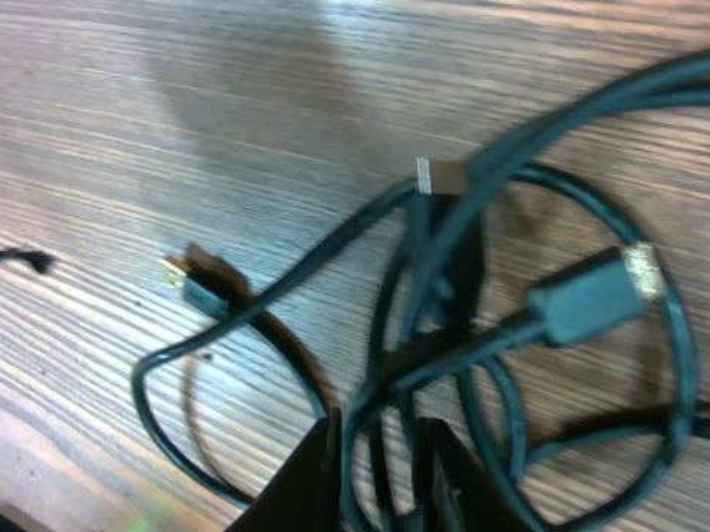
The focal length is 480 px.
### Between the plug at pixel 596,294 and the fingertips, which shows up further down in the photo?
the fingertips

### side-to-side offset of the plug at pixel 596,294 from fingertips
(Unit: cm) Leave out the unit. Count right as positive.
+4

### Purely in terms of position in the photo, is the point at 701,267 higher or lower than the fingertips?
higher

